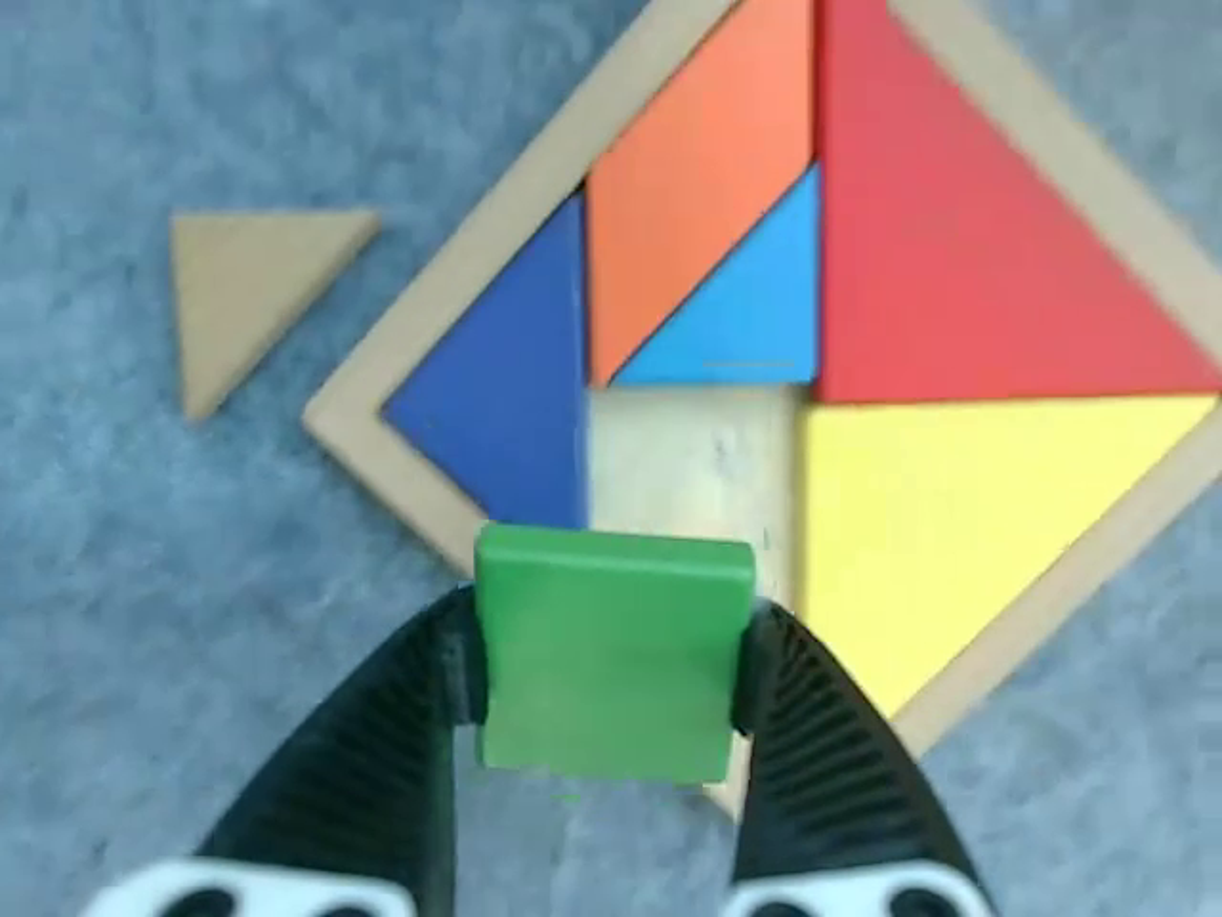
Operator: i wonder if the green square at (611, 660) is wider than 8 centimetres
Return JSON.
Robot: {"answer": false}
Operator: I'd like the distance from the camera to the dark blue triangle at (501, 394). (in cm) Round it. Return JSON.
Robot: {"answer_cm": 14}
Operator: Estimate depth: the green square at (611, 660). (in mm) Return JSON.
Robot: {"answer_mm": 120}
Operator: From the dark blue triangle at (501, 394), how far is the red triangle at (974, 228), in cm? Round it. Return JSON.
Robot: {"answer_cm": 8}
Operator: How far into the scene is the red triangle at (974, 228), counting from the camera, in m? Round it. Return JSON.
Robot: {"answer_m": 0.14}
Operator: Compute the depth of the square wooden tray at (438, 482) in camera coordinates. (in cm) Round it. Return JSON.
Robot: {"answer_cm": 15}
